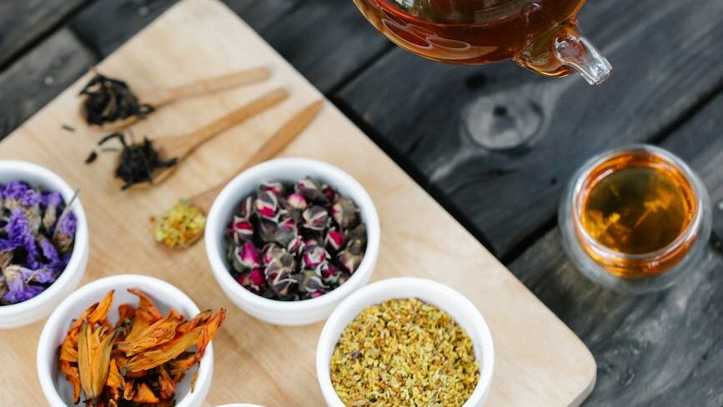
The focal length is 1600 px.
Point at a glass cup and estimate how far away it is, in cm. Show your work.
Location: (635, 263)
Endpoints: (559, 203), (705, 245)
Apparent size = √((705 − 559)² + (245 − 203)²) = 152 px
Real size ≈ 7.4 cm
Depth = focal length × real size / apparent size = 1600 × 7.4 / 152 = 77.9 cm
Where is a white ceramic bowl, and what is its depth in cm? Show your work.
Location: (288, 175)
Endpoints: (254, 315), (321, 162)
Apparent size = √((321 − 254)² + (315 − 162)²) = 167 px
Real size ≈ 7.9 cm
Depth = focal length × real size / apparent size = 1600 × 7.9 / 167 = 75.7 cm
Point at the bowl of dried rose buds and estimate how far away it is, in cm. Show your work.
Location: (291, 240)
Endpoints: (211, 265), (376, 212)
Apparent size = √((376 − 211)² + (265 − 212)²) = 173 px
Real size ≈ 8.2 cm
Depth = focal length × real size / apparent size = 1600 × 8.2 / 173 = 75.8 cm
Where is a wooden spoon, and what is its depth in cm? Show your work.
Location: (183, 93)
Endpoints: (87, 123), (267, 68)
Apparent size = √((267 − 87)² + (123 − 68)²) = 188 px
Real size ≈ 9.6 cm
Depth = focal length × real size / apparent size = 1600 × 9.6 / 188 = 81.7 cm
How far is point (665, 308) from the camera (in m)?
0.801
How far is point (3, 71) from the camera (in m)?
0.876
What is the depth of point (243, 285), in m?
0.754
